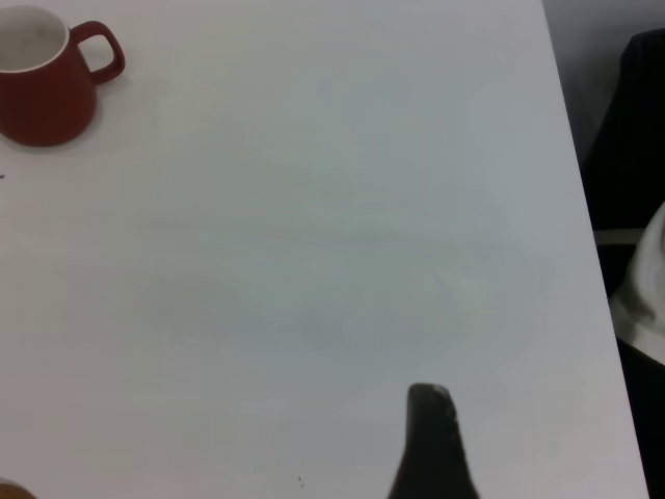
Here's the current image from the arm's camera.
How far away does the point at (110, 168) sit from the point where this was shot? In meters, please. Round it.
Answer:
0.56 meters
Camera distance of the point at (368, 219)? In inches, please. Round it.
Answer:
22 inches
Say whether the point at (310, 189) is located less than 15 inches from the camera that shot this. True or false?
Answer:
False
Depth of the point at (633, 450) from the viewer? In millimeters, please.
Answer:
471 millimeters
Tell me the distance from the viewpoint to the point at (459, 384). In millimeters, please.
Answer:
486 millimeters
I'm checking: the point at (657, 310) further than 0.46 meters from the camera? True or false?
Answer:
True
